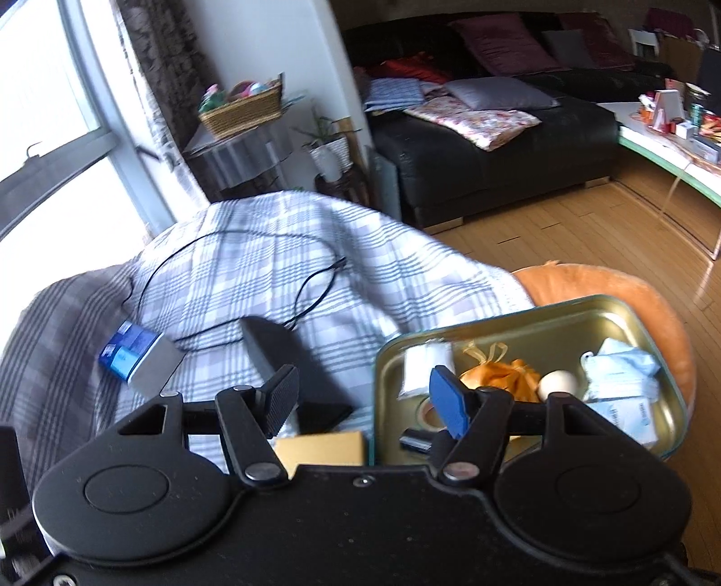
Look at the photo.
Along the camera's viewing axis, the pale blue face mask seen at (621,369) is 23.7 centimeters out.
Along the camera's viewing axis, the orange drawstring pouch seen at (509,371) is 28.1 centimeters out.
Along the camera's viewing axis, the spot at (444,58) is 181.0 centimeters out.
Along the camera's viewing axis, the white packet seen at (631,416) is 21.0 centimeters out.
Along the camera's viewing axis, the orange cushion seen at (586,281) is 36.8 centimeters out.
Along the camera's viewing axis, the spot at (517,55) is 163.2 centimeters out.
